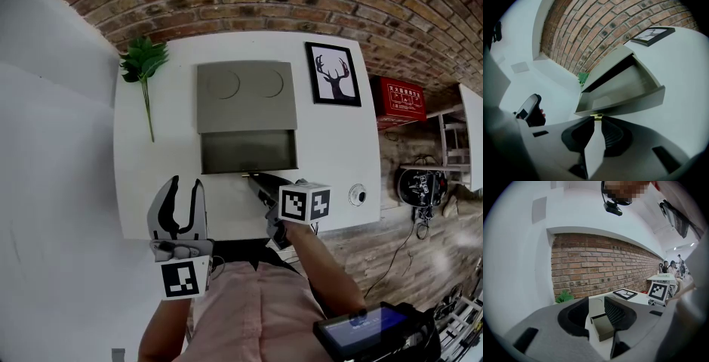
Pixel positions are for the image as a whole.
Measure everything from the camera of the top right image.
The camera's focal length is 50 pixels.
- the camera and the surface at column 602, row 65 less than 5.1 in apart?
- no
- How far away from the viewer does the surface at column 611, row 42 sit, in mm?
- 292 mm
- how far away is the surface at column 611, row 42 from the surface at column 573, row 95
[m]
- 0.563 m
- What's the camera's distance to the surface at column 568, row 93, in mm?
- 482 mm
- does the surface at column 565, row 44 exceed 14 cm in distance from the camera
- yes
